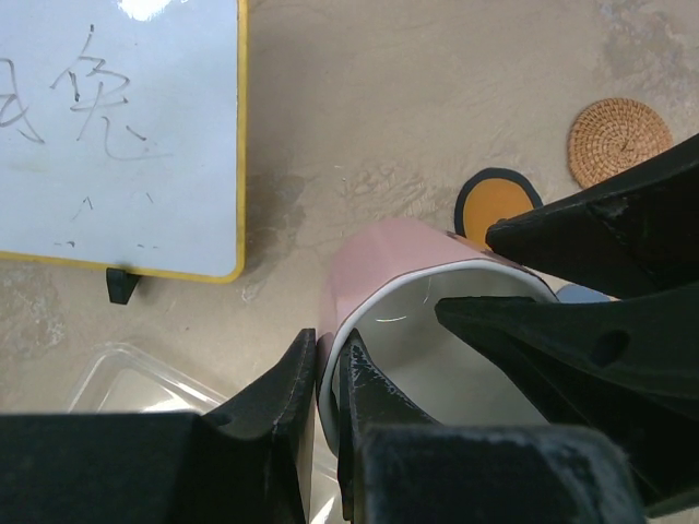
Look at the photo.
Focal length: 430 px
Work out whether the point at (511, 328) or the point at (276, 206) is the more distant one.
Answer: The point at (276, 206)
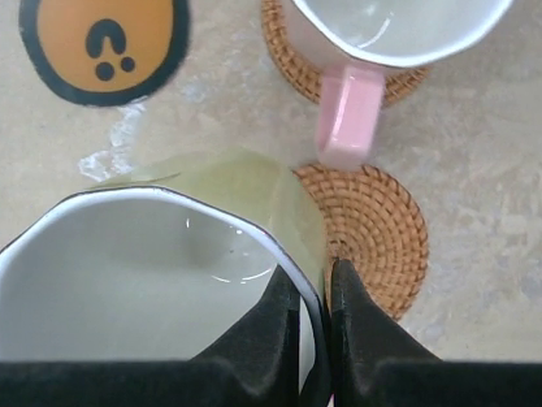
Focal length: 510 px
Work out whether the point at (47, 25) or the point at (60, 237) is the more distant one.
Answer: The point at (47, 25)
